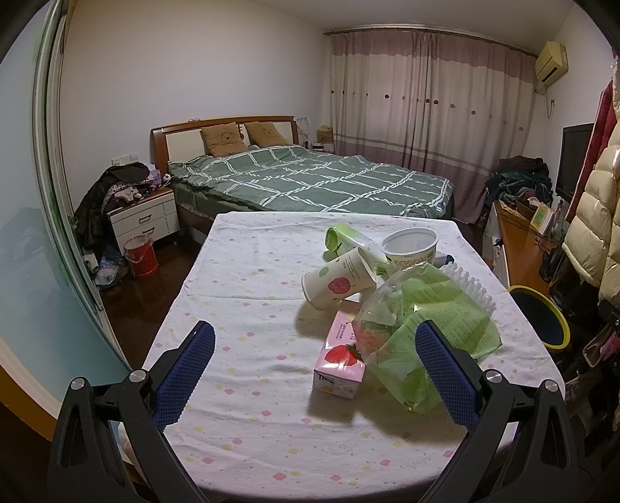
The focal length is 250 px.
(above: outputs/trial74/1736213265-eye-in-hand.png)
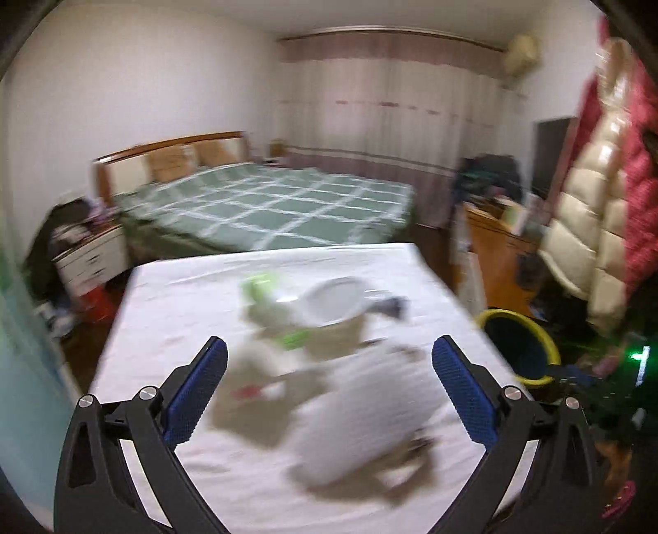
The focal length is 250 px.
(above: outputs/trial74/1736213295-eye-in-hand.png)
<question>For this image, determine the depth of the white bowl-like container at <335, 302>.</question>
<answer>~32.7 cm</answer>
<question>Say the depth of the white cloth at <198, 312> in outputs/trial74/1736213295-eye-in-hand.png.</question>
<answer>~39.1 cm</answer>
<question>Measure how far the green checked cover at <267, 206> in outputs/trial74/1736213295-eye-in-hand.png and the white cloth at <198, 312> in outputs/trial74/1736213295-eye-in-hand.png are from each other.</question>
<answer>~117.9 cm</answer>
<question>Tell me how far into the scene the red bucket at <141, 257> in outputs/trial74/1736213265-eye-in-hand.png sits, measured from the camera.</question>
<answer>~147.3 cm</answer>
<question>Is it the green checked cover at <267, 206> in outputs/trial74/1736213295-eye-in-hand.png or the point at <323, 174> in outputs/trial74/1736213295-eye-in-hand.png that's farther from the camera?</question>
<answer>the point at <323, 174> in outputs/trial74/1736213295-eye-in-hand.png</answer>
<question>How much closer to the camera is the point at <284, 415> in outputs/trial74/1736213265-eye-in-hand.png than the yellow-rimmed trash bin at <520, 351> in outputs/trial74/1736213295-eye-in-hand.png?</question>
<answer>26.6 cm</answer>
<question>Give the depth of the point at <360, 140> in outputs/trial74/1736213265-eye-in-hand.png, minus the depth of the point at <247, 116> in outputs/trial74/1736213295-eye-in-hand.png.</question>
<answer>44.2 cm</answer>
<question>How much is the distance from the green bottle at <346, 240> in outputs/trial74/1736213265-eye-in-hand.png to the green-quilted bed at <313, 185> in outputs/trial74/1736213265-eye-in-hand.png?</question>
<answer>~117.6 cm</answer>
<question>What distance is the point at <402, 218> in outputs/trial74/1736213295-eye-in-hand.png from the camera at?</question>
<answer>~145.7 cm</answer>
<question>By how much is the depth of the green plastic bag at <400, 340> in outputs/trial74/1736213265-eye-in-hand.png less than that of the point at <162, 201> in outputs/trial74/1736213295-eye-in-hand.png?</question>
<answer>130.6 cm</answer>
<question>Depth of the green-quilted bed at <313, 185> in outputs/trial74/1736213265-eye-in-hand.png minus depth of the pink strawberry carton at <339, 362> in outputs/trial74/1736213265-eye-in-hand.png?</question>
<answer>~132.0 cm</answer>
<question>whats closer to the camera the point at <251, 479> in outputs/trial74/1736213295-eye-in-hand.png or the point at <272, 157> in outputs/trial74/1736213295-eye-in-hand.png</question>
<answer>the point at <251, 479> in outputs/trial74/1736213295-eye-in-hand.png</answer>
